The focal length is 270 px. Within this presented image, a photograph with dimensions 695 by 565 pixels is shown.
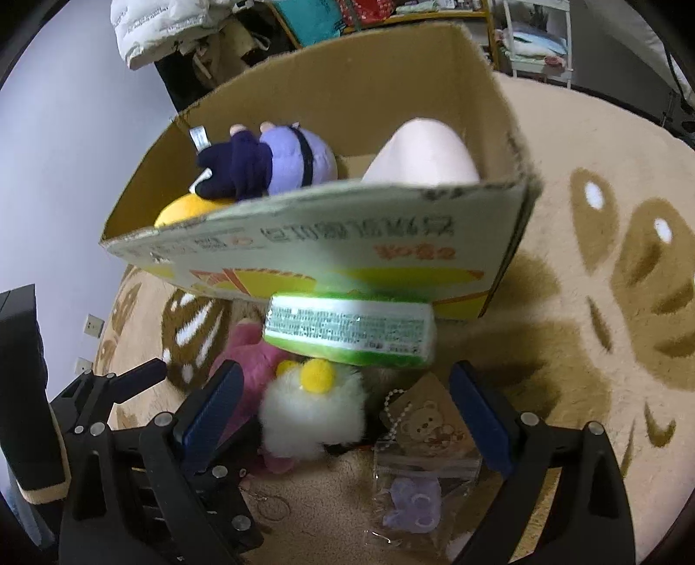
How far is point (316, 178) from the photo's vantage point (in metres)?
0.171

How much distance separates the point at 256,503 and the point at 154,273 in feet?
0.623

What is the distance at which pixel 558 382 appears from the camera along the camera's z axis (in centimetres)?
10.6

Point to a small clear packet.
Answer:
[417, 478]

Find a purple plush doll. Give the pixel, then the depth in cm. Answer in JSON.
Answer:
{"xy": [278, 162], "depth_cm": 15.7}

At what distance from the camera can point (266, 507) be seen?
135 millimetres

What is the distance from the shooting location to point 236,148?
0.465ft

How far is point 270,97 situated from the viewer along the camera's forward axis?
0.163 metres

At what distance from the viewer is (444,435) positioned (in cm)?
12.1

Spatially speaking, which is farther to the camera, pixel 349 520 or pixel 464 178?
pixel 349 520

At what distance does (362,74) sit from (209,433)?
0.692ft

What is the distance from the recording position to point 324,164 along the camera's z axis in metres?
0.173

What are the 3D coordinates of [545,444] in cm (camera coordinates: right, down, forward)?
(5.7, 4.4, 5.1)

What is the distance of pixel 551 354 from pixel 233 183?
0.213 meters

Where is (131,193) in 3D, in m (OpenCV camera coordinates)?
(-0.173, -0.077, 0.155)

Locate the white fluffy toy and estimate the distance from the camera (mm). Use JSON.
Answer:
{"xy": [313, 413], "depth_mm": 106}

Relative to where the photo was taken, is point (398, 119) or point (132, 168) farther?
point (132, 168)

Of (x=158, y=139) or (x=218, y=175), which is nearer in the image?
(x=218, y=175)

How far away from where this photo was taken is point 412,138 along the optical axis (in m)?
0.099

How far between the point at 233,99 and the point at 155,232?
0.493 feet
